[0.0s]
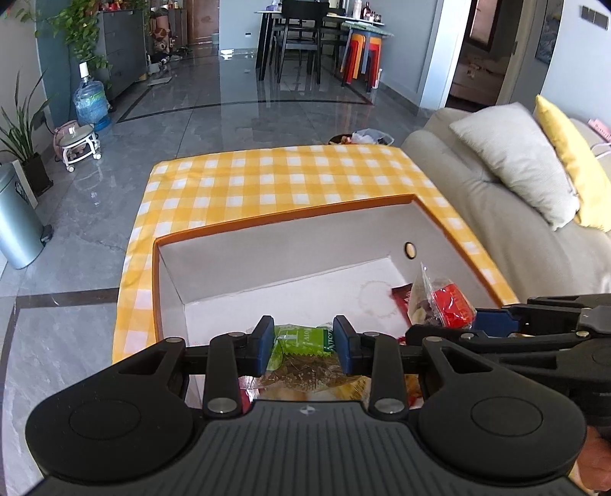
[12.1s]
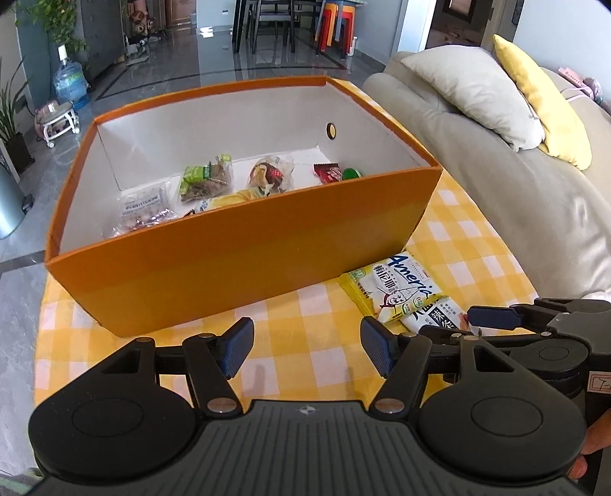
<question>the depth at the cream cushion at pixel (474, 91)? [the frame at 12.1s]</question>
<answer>roughly 53.6 centimetres</answer>
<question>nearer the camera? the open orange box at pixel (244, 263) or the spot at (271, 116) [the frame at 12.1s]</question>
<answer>the open orange box at pixel (244, 263)</answer>
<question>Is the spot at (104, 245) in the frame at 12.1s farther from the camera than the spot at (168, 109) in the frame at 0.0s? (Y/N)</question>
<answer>N</answer>
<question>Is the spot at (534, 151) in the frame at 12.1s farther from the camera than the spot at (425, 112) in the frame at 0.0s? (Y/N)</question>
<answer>N</answer>
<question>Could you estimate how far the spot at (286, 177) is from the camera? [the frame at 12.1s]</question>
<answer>roughly 30.4 centimetres</answer>
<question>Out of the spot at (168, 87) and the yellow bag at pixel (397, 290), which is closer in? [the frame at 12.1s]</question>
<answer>the yellow bag at pixel (397, 290)</answer>
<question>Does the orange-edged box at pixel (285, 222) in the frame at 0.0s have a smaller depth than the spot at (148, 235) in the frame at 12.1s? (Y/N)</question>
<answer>N</answer>
